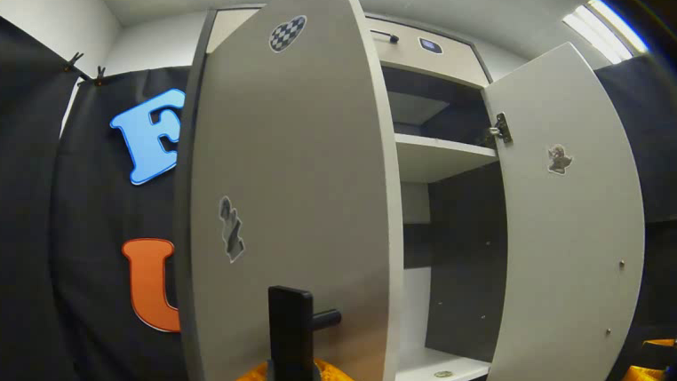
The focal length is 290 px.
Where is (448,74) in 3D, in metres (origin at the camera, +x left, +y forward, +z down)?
(-0.196, 0.439, -0.238)

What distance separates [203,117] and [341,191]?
0.22 metres

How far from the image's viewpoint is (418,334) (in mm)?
617

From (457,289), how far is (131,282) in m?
0.80

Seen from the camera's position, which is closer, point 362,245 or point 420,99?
point 362,245

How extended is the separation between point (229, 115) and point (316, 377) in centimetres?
24.9

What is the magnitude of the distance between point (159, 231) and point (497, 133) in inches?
31.48

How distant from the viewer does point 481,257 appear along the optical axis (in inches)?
18.81

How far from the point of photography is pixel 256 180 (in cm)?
20.3

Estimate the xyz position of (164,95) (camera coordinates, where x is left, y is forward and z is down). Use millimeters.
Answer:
(516, 726, -366)

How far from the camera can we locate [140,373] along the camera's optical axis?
18.56 inches

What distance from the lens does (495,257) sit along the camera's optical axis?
0.44 meters

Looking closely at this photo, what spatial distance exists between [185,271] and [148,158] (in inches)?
23.48

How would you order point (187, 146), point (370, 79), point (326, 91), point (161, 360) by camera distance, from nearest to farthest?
point (370, 79) < point (326, 91) < point (187, 146) < point (161, 360)

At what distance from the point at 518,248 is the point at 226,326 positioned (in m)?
0.42

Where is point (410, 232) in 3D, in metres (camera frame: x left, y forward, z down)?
(-0.171, 0.651, 0.107)

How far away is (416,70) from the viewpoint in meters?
0.43

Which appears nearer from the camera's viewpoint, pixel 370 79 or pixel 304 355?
pixel 304 355

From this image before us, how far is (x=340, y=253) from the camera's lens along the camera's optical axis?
145mm

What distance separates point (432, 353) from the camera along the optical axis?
0.54 meters

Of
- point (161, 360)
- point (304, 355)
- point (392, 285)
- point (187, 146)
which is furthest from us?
point (161, 360)

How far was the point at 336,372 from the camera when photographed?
10.8 centimetres
